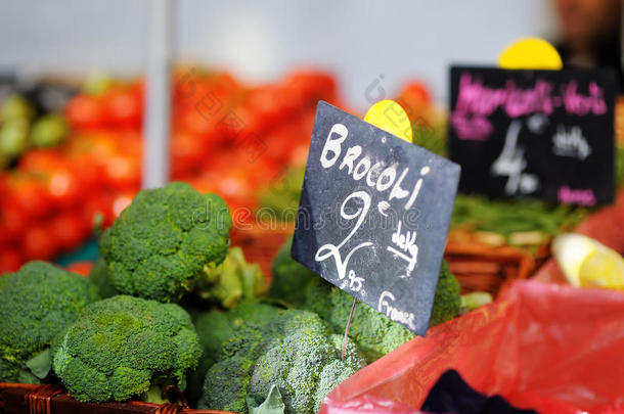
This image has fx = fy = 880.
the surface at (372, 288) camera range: 71.9 centimeters
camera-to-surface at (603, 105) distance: 104.3 centimeters
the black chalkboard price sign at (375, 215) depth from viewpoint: 71.8 centimeters
